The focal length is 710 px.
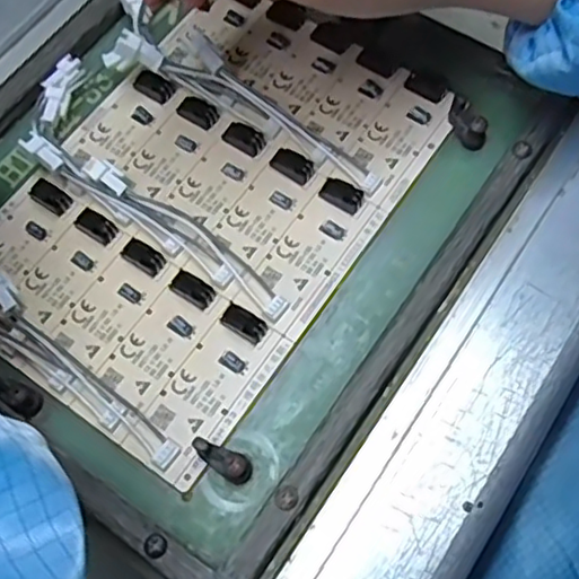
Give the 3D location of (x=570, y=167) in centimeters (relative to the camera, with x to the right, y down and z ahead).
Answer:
(10.9, -4.7, 27.6)

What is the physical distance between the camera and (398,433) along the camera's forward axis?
24.0cm

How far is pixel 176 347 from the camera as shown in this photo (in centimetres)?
26.1

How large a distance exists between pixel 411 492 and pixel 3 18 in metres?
0.267

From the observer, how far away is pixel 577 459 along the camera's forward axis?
1.452 ft

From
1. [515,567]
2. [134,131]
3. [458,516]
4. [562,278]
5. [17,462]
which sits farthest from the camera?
[515,567]

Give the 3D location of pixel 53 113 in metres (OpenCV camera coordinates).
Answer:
(-0.097, -0.073, 0.292)

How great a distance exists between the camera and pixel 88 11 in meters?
0.311

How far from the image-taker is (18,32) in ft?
1.026

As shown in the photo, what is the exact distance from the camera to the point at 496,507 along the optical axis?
0.742 ft

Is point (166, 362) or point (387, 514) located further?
point (166, 362)

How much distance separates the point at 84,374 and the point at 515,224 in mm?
170

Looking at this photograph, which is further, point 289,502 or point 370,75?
point 370,75

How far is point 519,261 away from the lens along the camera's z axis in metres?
0.261

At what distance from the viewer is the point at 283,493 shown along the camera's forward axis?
23.0 cm

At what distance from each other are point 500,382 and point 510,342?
0.015 meters

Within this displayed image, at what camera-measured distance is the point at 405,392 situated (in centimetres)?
24.9

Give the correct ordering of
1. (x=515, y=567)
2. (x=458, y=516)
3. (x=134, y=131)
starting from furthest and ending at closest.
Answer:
(x=515, y=567), (x=134, y=131), (x=458, y=516)

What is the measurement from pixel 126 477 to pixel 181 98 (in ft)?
0.517

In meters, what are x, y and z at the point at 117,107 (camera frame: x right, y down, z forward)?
(-0.073, -0.078, 0.304)

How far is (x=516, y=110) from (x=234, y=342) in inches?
5.95

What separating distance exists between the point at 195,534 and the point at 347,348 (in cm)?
8.3

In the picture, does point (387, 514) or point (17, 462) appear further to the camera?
point (387, 514)
